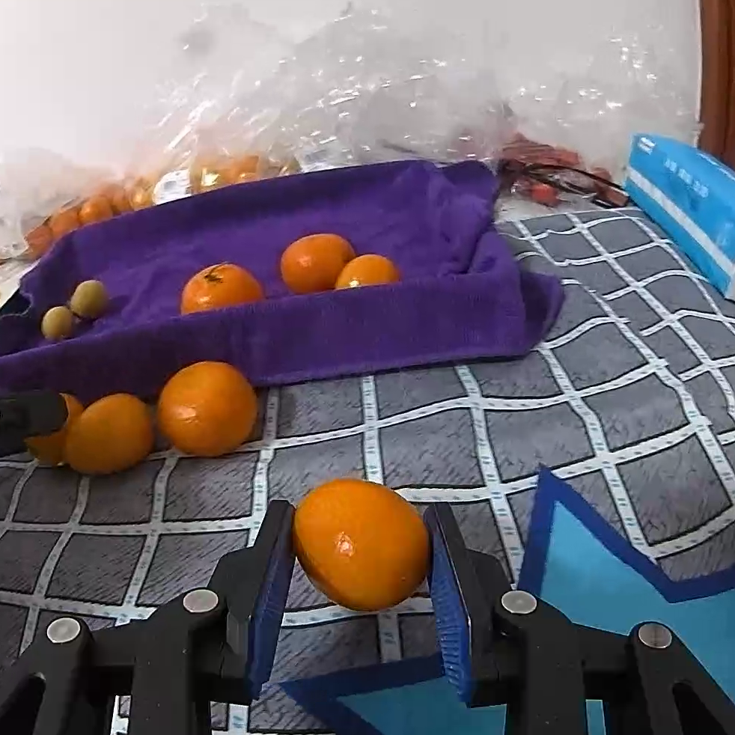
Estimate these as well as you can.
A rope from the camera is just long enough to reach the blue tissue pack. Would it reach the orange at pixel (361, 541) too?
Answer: yes
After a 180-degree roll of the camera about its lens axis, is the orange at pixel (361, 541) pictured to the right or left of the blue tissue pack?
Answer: right
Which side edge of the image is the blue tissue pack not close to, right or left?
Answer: left
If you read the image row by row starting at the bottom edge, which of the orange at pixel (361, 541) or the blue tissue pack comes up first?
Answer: the orange
